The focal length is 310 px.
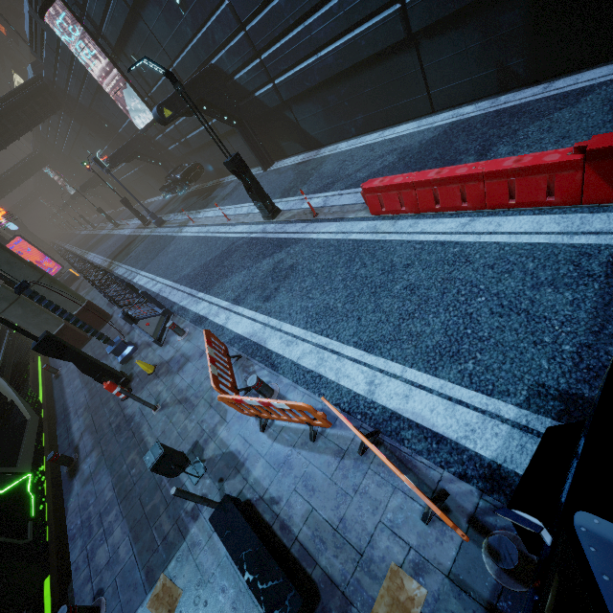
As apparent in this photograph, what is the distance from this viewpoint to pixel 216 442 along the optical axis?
5832 mm

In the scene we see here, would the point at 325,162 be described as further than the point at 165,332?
Yes

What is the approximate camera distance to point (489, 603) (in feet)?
9.24

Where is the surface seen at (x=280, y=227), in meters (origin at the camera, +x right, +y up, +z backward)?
(-0.92, 2.77, -10.73)

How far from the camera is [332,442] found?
4.62 meters

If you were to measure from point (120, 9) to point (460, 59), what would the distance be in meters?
15.8

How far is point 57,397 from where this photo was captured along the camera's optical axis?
1144 centimetres

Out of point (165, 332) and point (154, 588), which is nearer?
point (154, 588)

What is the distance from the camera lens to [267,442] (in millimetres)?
5227

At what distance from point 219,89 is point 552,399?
1659cm

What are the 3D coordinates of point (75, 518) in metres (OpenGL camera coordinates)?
(-4.96, -4.55, -6.57)

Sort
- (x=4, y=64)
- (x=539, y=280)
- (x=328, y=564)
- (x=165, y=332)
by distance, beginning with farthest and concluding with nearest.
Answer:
(x=4, y=64) → (x=165, y=332) → (x=539, y=280) → (x=328, y=564)

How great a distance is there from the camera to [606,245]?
4.36 metres

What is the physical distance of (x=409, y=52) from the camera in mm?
9133

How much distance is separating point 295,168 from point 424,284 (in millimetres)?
10711

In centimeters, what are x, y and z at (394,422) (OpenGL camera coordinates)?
(124, -164, -433)

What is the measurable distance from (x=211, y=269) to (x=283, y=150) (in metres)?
8.16

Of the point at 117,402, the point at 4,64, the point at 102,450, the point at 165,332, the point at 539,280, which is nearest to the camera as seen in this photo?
the point at 539,280

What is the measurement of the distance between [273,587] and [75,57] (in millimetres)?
29687

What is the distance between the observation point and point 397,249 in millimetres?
6695

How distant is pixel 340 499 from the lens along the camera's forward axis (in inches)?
159

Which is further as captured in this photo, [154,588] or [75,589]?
[75,589]

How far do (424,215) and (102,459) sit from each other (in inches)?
378
